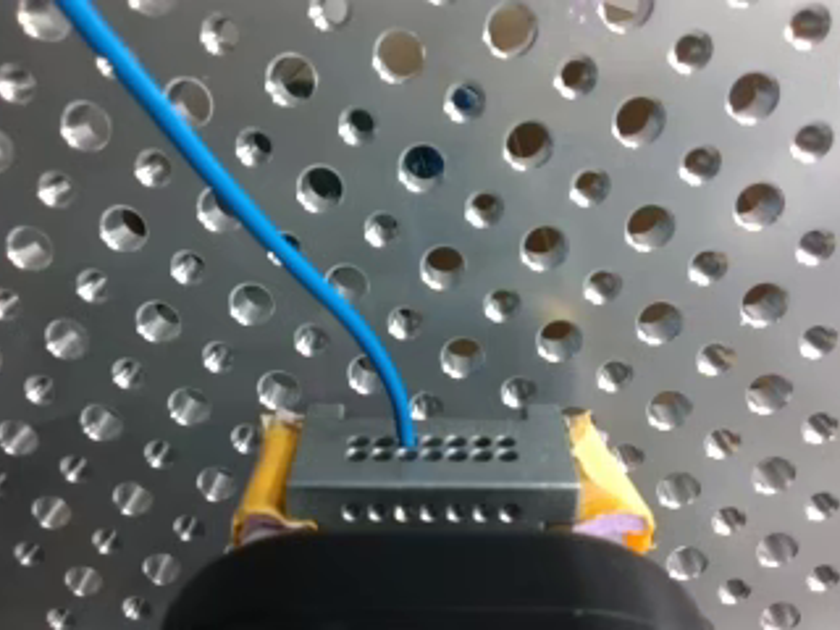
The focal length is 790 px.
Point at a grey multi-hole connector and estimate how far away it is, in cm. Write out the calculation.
Pixel: (486, 476)
Opposite edges: (292, 467), (573, 467)
Size in the image = 573 - 292 = 281 px
Actual size: about 3.9 cm
Distance from the camera = focal length * actual size / size in the image = 790 * 3.9 / 281 = 11.0 cm
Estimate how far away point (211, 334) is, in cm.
16.4
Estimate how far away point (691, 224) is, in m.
0.152
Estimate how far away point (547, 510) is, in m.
0.109
